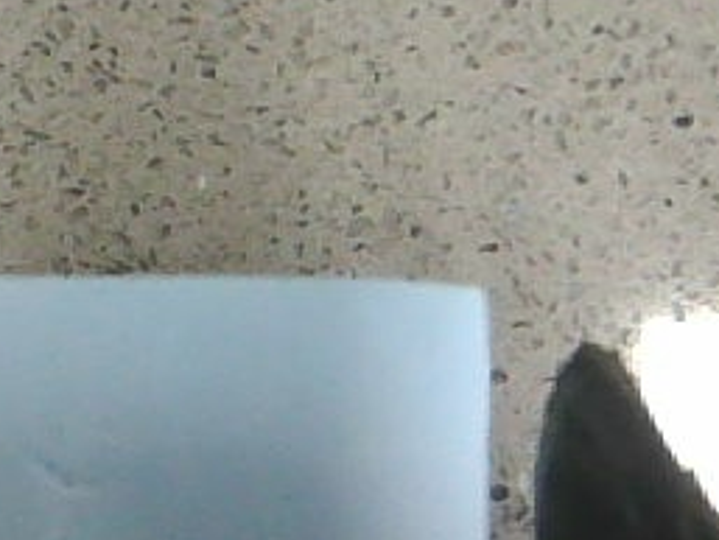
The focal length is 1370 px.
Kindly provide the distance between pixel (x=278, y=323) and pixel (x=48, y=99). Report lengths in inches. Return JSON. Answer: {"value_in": 5.8}
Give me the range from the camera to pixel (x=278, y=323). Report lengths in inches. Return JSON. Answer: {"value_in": 3.7}
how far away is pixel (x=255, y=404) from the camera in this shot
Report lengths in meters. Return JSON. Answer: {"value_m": 0.092}
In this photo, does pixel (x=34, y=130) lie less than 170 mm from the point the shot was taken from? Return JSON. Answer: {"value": false}
